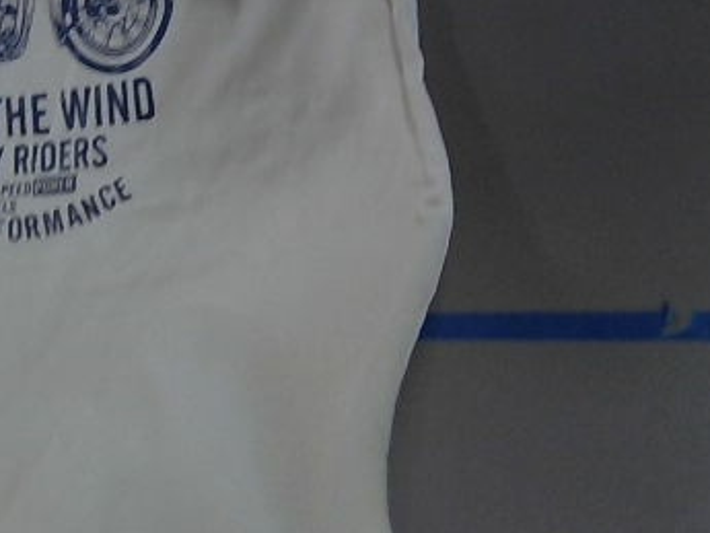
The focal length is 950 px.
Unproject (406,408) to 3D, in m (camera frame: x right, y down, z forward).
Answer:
(0.019, 0.053, 0.361)

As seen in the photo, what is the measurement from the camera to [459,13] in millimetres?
336

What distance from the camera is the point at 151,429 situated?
1.029 feet

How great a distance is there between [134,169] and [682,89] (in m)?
0.19

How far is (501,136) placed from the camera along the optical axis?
0.34 meters

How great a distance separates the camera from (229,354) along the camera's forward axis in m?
0.31

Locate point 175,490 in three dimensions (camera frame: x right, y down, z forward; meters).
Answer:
(-0.058, 0.072, 0.305)

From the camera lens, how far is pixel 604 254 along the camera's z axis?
1.112ft

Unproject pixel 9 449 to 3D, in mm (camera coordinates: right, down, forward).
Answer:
(-122, 65, 330)

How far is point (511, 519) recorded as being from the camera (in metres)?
0.36

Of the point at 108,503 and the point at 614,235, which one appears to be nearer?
the point at 108,503

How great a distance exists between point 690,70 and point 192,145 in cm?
17.3

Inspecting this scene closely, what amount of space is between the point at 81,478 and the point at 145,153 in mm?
119

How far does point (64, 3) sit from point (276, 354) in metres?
0.16

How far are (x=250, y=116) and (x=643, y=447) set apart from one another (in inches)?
7.11

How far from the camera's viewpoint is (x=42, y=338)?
13.22 inches

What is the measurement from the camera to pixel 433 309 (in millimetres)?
353

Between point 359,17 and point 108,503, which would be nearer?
point 108,503

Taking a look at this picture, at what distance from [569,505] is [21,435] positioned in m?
0.20

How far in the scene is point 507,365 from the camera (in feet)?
1.15

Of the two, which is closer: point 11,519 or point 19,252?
point 11,519
